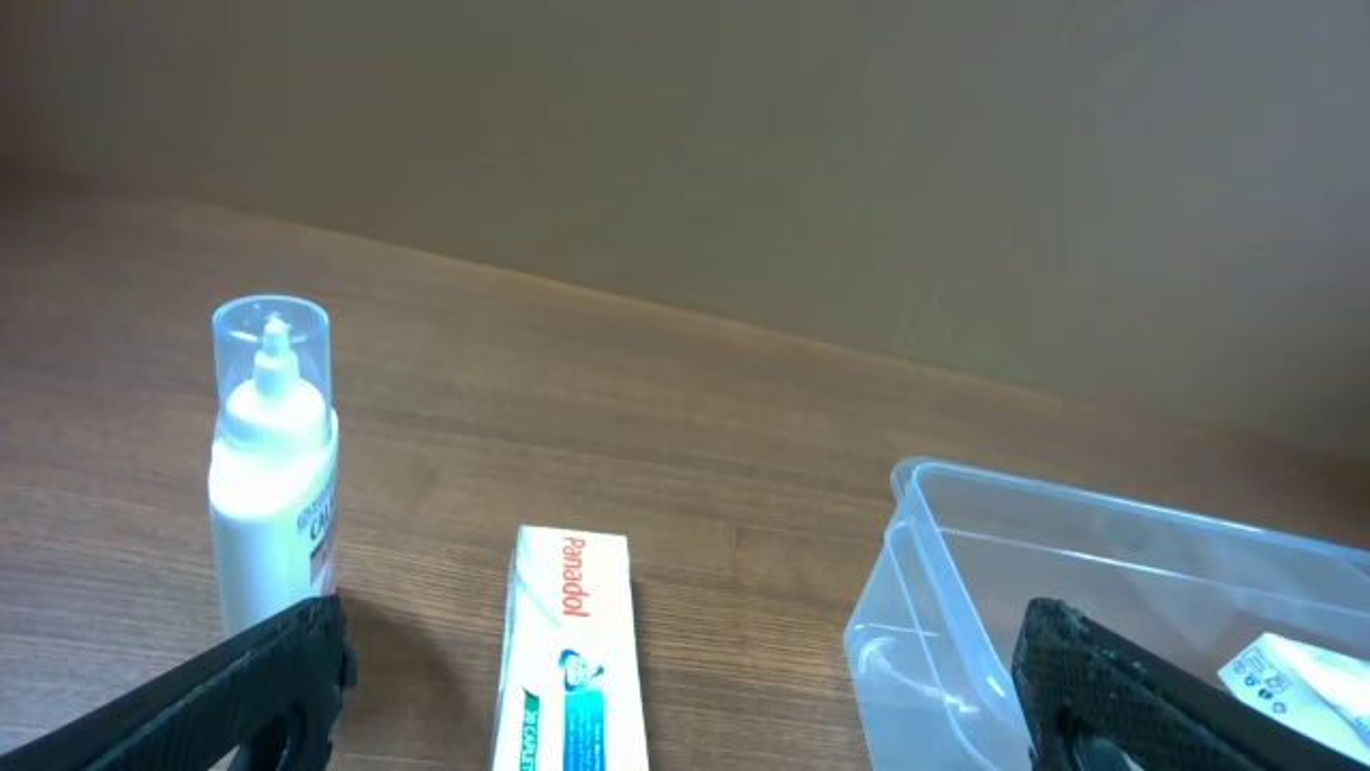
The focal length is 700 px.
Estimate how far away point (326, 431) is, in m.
0.21
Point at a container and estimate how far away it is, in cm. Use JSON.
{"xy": [1191, 581], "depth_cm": 32.8}
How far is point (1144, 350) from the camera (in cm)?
64.8
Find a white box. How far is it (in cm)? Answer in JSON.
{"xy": [568, 714], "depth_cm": 23.7}
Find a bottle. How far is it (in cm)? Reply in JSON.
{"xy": [272, 457], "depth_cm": 19.8}
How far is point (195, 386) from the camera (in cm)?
37.3
